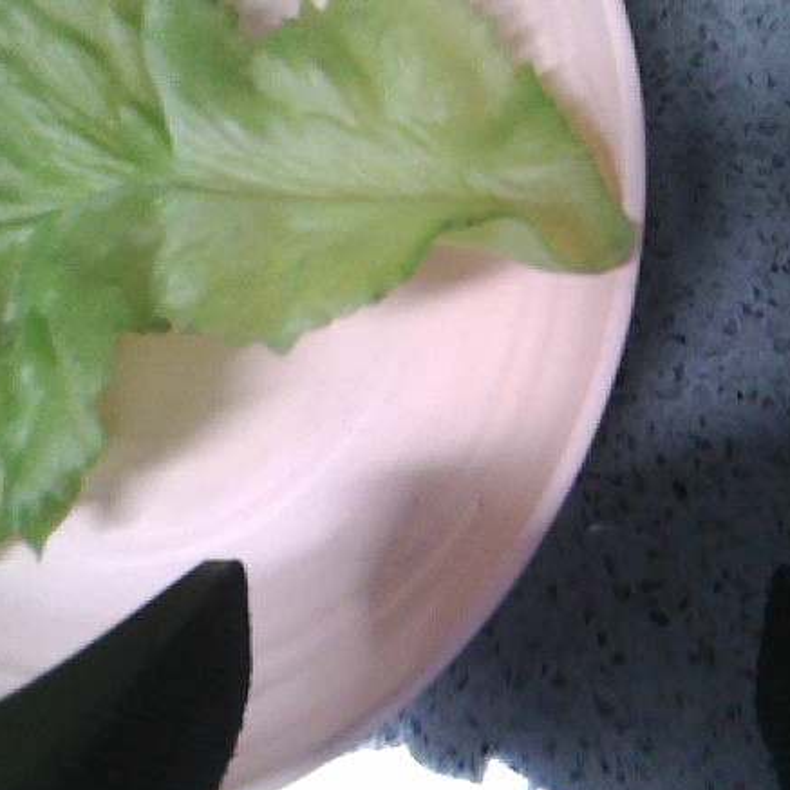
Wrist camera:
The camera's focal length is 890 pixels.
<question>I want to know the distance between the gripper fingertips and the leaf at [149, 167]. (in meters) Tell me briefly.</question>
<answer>The fingertips are 0.104 m from the leaf at [149, 167].</answer>
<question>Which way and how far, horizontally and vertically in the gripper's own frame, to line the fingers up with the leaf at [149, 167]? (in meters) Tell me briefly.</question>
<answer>Move 0.063 m left and 0.054 m up.</answer>
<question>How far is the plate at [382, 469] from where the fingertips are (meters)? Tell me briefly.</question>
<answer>My estimate: 0.046 m.</answer>
